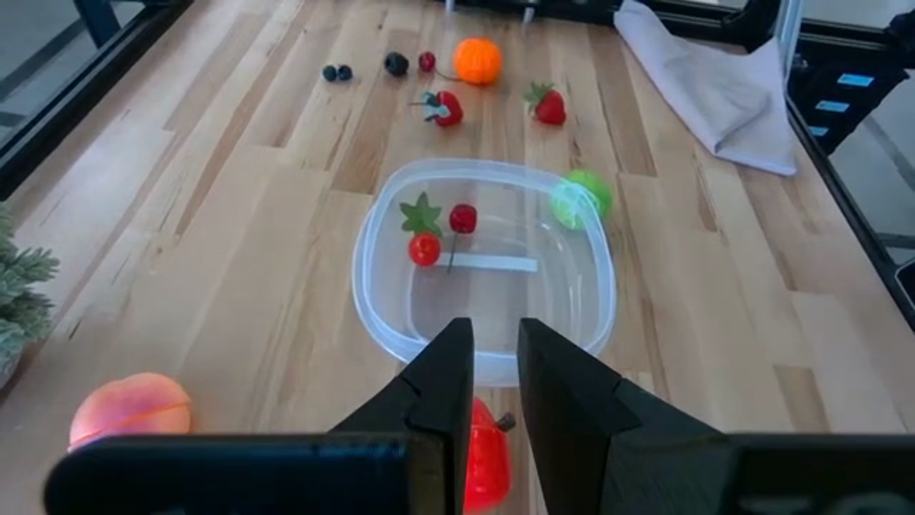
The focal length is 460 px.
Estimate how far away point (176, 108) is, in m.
0.434
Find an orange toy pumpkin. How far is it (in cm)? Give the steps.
Pixel: (475, 59)
Opposite edges: (452, 62), (501, 62)
Size in the image = 501 - 452 = 49 px
Real size: about 5.2 cm
Distance from the camera = focal length * real size / size in the image = 460 * 5.2 / 49 = 48.8 cm
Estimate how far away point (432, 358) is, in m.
0.082
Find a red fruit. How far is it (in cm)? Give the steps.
Pixel: (545, 99)
Opposite edges: (545, 85), (545, 122)
Size in the image = 122 - 85 = 37 px
Real size: about 3.9 cm
Distance from the camera = focal length * real size / size in the image = 460 * 3.9 / 37 = 48.5 cm
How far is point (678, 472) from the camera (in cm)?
4.4
